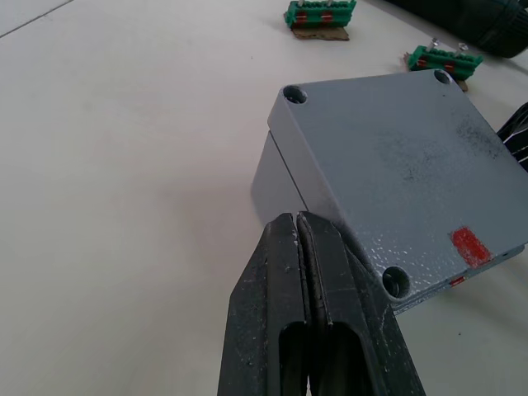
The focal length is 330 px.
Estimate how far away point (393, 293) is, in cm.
8.4
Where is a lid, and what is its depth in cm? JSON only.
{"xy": [388, 164], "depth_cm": 10.1}
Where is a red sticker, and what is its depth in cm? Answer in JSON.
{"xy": [472, 245], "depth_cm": 9.4}
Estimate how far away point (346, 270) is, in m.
0.068
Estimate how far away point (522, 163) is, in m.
0.127
